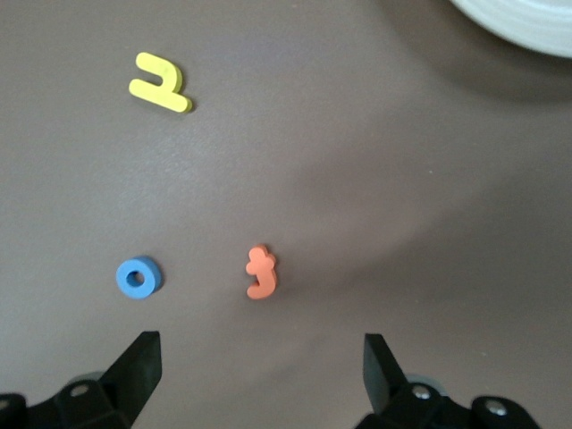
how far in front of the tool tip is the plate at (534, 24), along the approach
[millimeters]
10 millimeters
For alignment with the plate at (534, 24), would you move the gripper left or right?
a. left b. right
b. right
